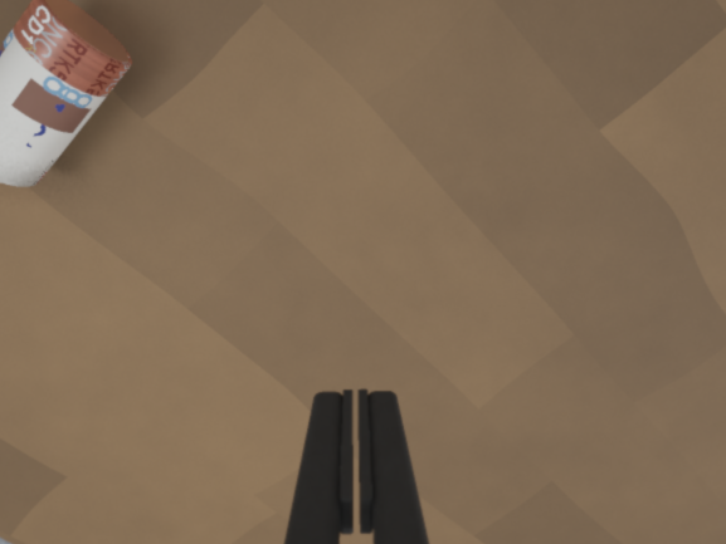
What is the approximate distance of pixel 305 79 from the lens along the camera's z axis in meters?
0.16

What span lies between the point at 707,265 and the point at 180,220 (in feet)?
0.63

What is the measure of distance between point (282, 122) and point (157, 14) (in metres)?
0.05

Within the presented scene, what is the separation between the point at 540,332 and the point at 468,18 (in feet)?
0.38

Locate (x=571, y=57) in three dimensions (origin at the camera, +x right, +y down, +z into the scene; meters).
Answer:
(0.065, -0.067, 0.154)

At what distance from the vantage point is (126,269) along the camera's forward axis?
0.18 m

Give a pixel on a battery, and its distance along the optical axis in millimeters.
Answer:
(40, 89), 133 millimeters

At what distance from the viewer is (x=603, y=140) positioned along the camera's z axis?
0.16 meters

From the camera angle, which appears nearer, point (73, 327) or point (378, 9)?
point (378, 9)

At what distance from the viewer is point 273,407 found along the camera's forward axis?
203mm

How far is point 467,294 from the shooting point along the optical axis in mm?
184

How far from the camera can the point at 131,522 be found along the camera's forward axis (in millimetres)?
227

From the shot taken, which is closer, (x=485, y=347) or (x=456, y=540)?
(x=485, y=347)

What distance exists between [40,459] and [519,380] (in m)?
0.21

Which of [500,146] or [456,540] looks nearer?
[500,146]

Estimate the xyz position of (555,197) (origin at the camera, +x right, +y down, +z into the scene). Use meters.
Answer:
(0.067, -0.026, 0.171)

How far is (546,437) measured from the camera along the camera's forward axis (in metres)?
0.21

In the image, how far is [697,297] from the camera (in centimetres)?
18.6
